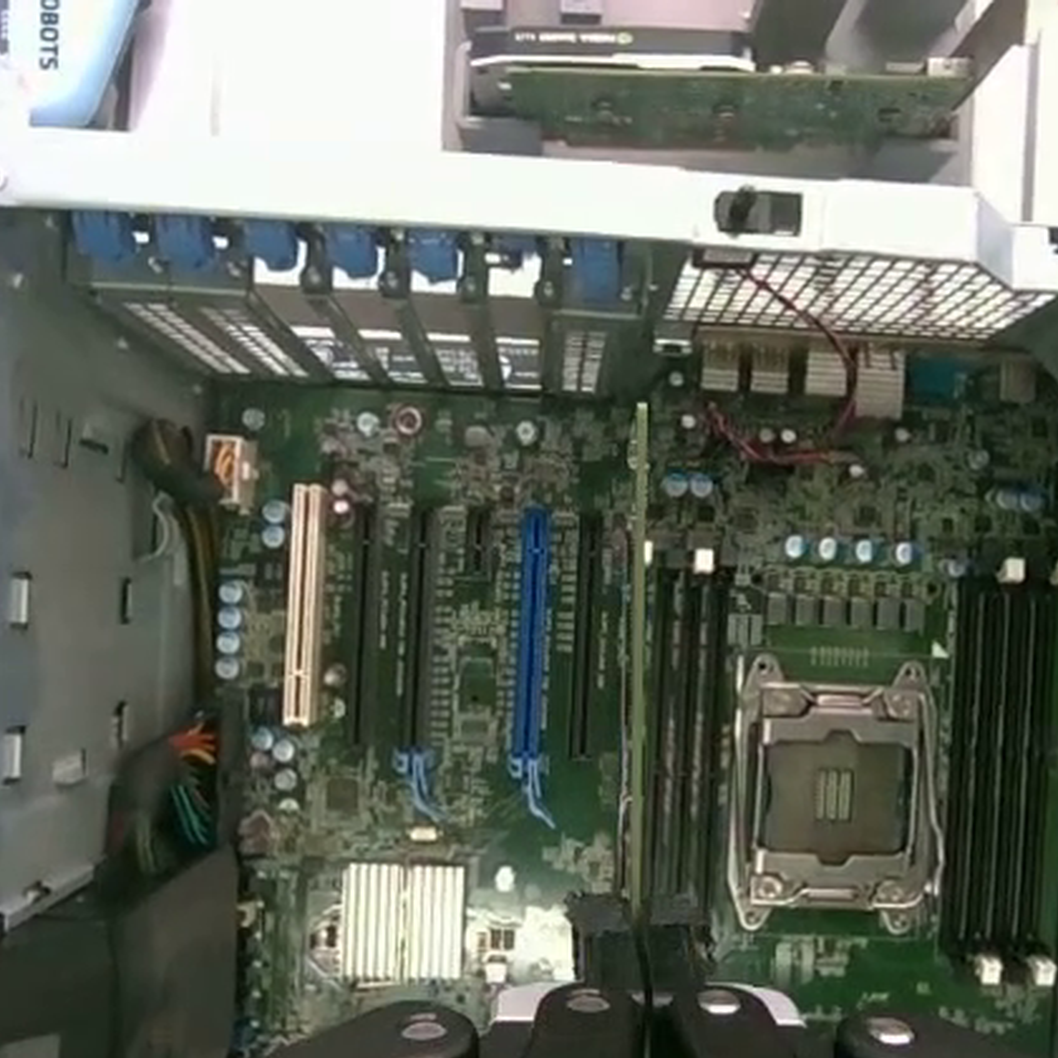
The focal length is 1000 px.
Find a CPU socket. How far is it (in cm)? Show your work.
Position in the image: (835, 807)
Edge pixels: (836, 686), (836, 908)
Apparent span = 908 - 686 = 222 px
Physical span ~ 8.3 cm
Depth = focal length * physical span / apparent span = 1000 * 8.3 / 222 = 37.4 cm
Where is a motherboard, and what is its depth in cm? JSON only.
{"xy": [719, 643], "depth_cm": 36.6}
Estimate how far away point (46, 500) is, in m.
0.254
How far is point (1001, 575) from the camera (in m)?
0.359
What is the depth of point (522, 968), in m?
0.367
